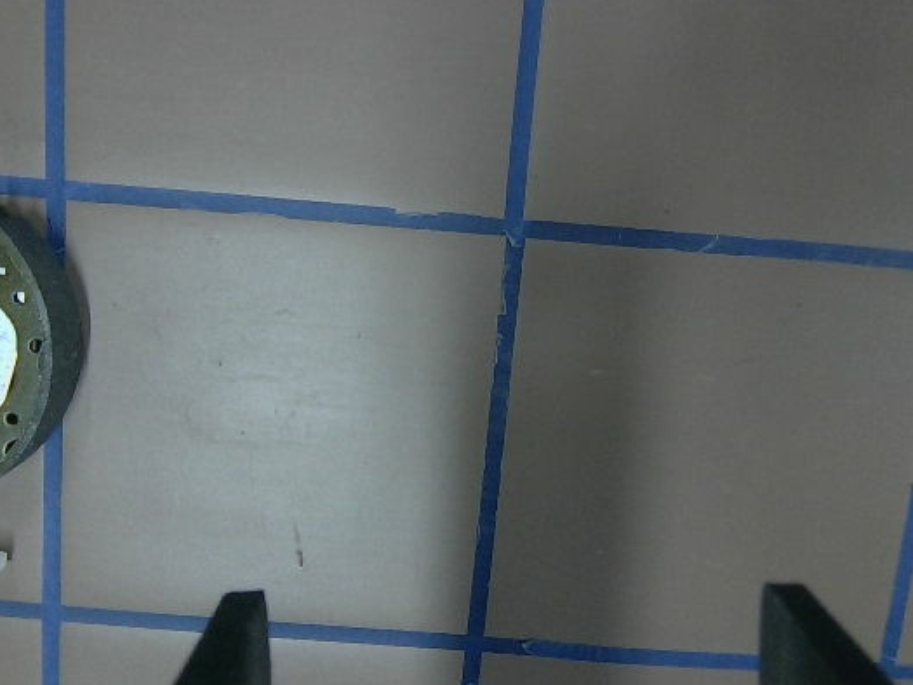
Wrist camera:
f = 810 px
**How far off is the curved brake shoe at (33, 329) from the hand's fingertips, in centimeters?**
33.8

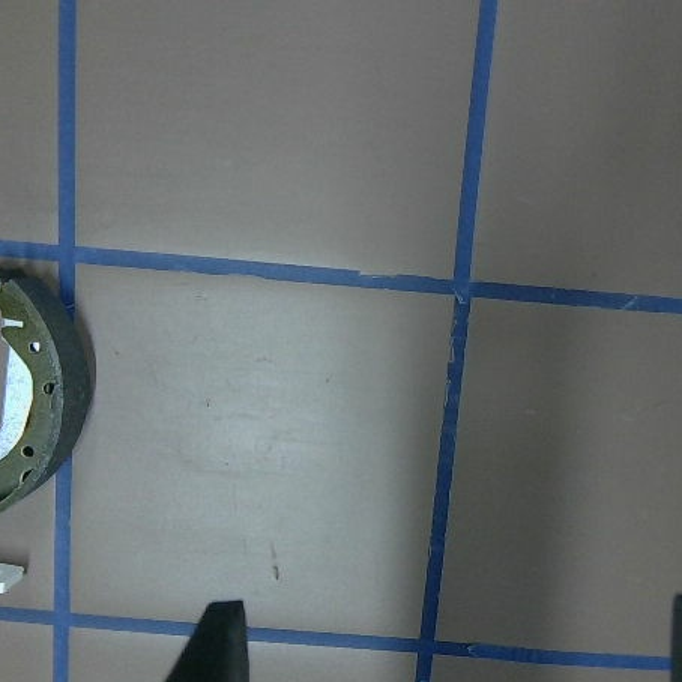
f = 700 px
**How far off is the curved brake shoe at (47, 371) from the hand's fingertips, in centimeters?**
33.8

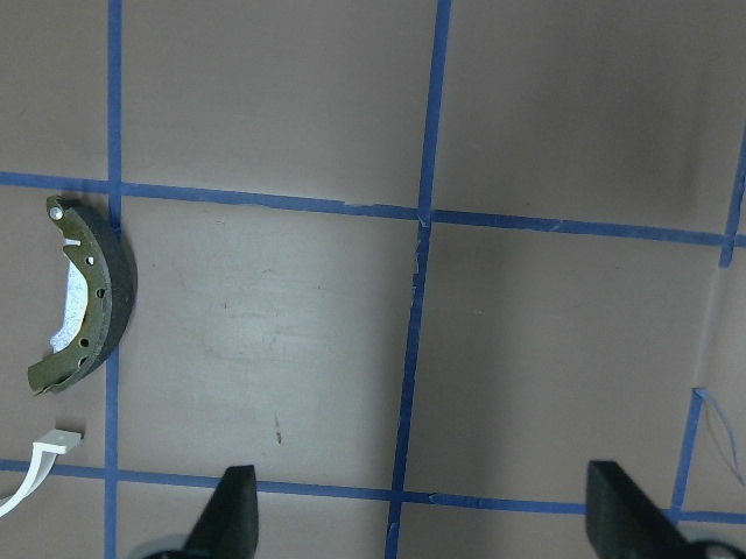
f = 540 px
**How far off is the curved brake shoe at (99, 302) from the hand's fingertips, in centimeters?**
33.6

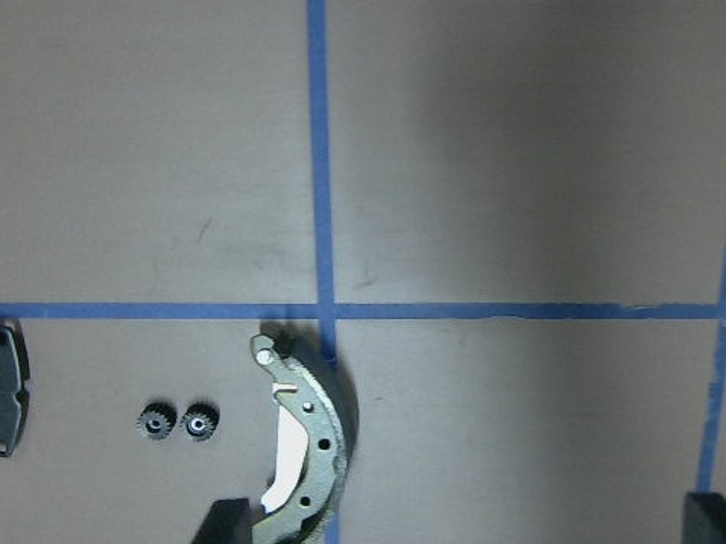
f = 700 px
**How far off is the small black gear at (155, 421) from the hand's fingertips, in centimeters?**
33.6

